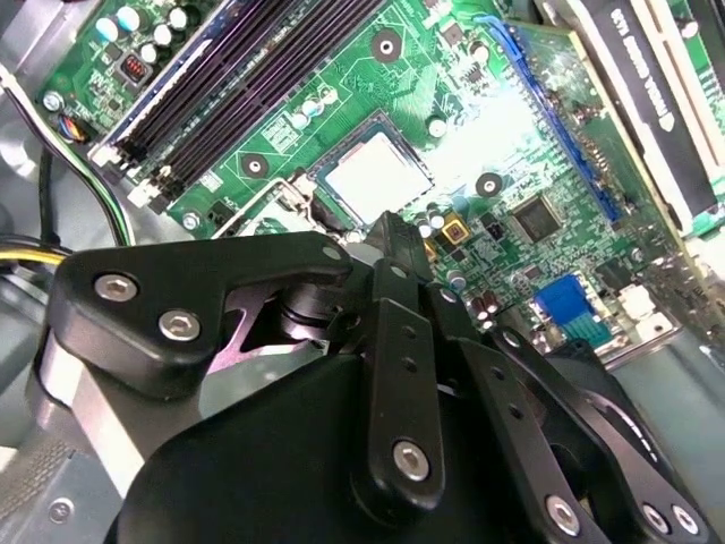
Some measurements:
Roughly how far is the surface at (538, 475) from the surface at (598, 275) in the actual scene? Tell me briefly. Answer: Estimated: 18.2 cm.
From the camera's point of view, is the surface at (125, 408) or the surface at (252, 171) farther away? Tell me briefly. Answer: Probably the surface at (252, 171).
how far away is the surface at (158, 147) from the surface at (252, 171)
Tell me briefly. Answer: Roughly 4.0 cm.
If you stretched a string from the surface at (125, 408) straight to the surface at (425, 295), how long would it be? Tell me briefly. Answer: I'd say 7.9 cm.
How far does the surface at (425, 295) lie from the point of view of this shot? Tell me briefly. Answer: Somewhere near 12.4 cm.
